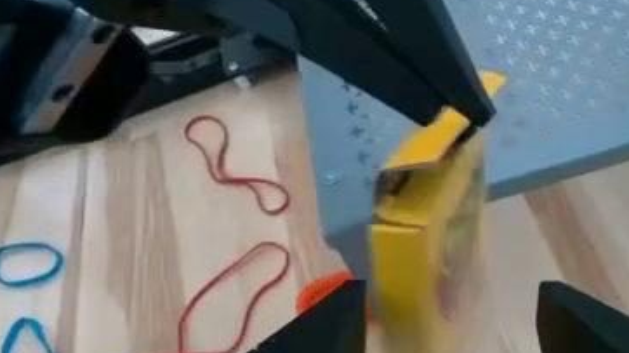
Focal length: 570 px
left/right distance from the fingertips to the yellow-green crayon box at pixel (424, 230)
Answer in centimetres.

left: 0.6 cm

up or down in the cam view to aim at the yellow-green crayon box at pixel (424, 230)
Options: up | down

up

